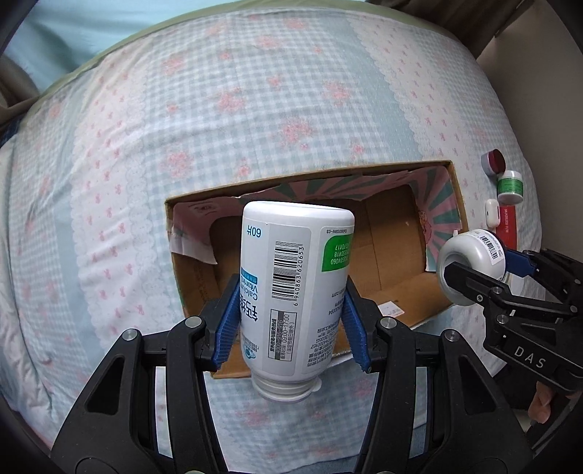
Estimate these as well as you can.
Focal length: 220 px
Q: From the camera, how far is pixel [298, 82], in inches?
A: roughly 12.0 in
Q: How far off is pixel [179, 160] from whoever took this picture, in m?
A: roughly 0.276 m
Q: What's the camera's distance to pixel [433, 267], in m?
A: roughly 0.271 m
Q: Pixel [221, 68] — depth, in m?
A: roughly 0.295 m
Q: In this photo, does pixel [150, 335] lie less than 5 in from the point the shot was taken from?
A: yes
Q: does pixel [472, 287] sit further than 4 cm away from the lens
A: yes
